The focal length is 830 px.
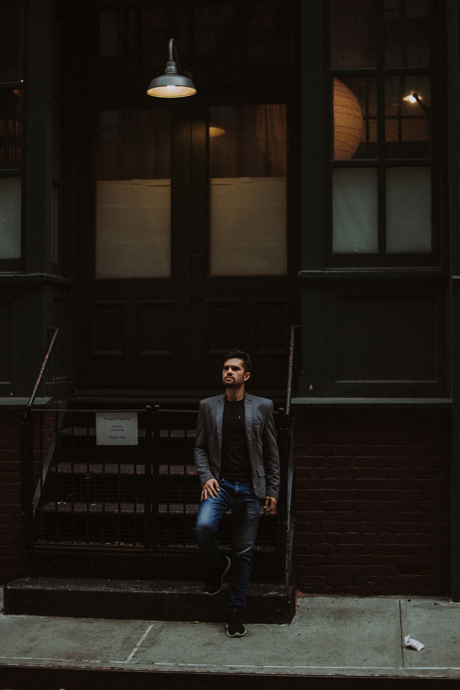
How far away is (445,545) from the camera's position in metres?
6.79

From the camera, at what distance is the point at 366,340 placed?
695 centimetres

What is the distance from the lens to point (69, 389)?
314 inches

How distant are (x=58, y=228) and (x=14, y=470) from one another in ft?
7.76

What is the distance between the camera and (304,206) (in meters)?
7.00

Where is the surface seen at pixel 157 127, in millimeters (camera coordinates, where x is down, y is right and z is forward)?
(-2148, -714, 8188)

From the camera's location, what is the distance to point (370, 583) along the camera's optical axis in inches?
270

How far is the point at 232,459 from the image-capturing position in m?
5.99

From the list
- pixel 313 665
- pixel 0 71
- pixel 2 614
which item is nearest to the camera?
pixel 313 665

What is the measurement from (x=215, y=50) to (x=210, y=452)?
13.8ft

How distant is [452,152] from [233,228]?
7.42ft

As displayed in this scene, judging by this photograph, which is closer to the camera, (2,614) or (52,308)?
(2,614)

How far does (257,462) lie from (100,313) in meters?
2.88

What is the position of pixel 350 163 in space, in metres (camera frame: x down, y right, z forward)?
(-1.53, 1.02, 7.01)

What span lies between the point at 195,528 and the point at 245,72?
447 cm

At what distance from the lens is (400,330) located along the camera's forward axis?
6941 mm

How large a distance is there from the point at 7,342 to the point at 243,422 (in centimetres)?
250

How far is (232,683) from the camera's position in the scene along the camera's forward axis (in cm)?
510

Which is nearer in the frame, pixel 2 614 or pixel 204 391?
pixel 2 614

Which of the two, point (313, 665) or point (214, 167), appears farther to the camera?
point (214, 167)

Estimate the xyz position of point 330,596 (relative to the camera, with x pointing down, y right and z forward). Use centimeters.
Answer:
(207, 83, 684)

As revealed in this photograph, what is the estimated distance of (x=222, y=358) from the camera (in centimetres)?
807

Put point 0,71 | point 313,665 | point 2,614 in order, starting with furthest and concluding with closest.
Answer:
point 0,71
point 2,614
point 313,665
